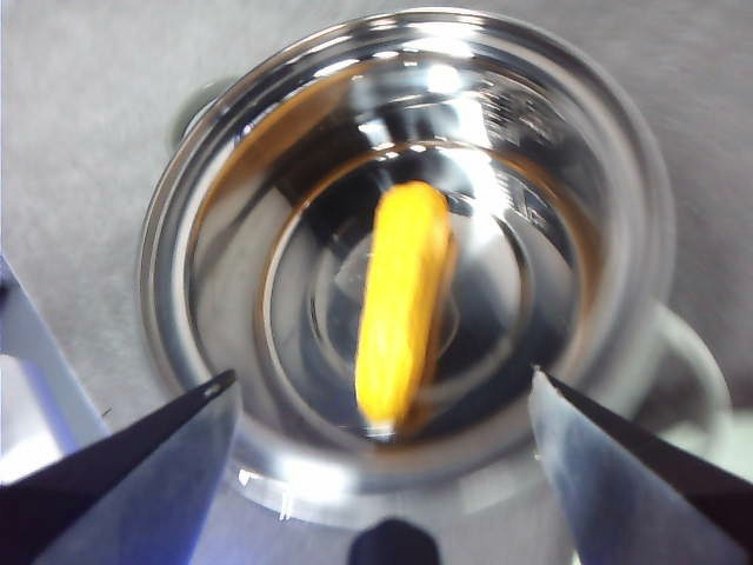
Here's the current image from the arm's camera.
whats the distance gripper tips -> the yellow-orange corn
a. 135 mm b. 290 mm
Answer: a.
